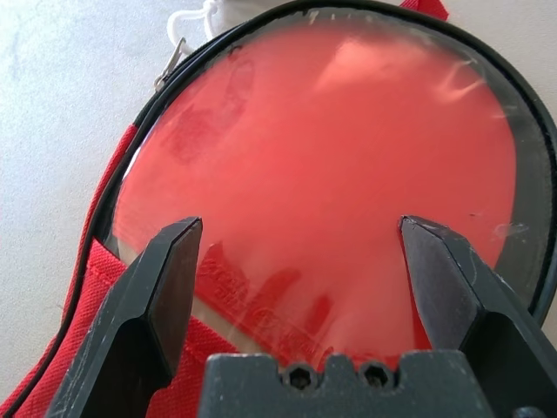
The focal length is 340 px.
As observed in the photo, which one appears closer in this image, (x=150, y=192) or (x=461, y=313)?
(x=461, y=313)

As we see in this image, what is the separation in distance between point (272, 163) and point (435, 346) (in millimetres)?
92

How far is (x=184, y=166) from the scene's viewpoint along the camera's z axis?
0.509 feet

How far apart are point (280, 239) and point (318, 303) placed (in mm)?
29

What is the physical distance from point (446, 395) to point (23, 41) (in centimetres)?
30.7

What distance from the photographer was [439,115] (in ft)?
0.49

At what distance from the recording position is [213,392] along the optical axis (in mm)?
57

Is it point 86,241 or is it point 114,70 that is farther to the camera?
point 114,70

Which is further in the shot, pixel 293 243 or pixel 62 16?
pixel 62 16

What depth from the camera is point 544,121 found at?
0.474ft

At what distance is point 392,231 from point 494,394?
0.07 metres

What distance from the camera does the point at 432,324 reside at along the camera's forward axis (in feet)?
0.32

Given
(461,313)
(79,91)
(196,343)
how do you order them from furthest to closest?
(79,91) > (196,343) > (461,313)

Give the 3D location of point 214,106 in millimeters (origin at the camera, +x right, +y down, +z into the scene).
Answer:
(-28, -50, 165)

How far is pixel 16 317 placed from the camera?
165 mm

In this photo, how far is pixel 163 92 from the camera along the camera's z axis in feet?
0.55

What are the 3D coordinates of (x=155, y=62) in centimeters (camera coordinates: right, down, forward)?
(-7.1, -8.9, 20.6)

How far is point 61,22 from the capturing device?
0.23 metres

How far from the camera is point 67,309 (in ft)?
0.48

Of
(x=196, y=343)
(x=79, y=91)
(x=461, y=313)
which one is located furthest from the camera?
(x=79, y=91)

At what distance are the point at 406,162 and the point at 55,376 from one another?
0.17 metres

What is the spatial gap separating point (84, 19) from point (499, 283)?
0.28 meters

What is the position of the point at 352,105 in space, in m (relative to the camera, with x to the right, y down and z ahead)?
(0.036, -0.047, 0.154)
